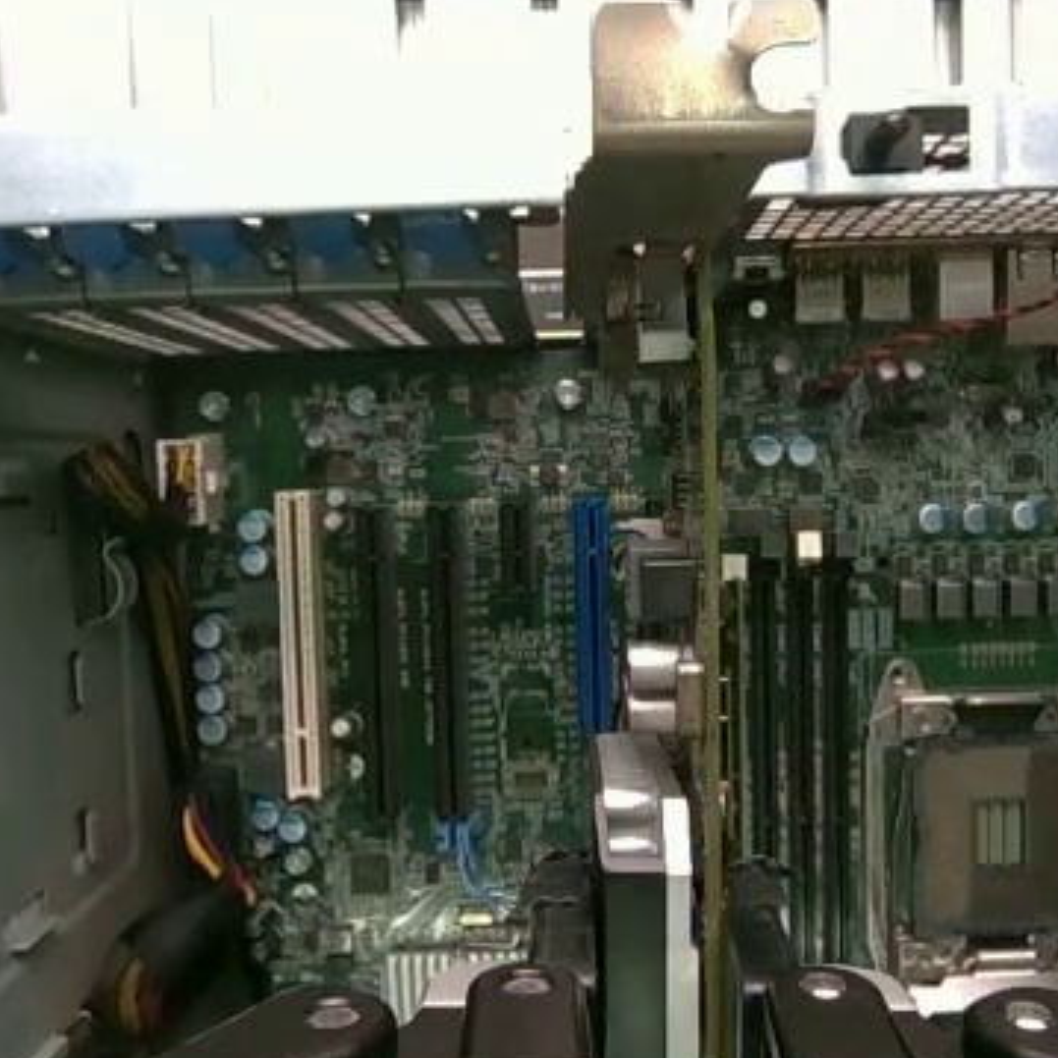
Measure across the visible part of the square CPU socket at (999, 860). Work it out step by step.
Physical size ≈ 5.6 cm
Edges: (999, 741), (999, 932)
Apparent size = 932 − 741 = 191 px
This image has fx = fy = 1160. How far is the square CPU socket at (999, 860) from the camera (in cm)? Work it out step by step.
Distance = focal length × physical size ÷ apparent size = 1160 × 5.6 ÷ 191 = 34.0 cm
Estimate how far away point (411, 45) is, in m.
0.341
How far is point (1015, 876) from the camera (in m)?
0.333
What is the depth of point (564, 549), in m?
0.328
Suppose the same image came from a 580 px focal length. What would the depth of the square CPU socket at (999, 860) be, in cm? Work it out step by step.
Distance = focal length × physical size ÷ apparent size = 580 × 5.6 ÷ 191 = 17.0 cm
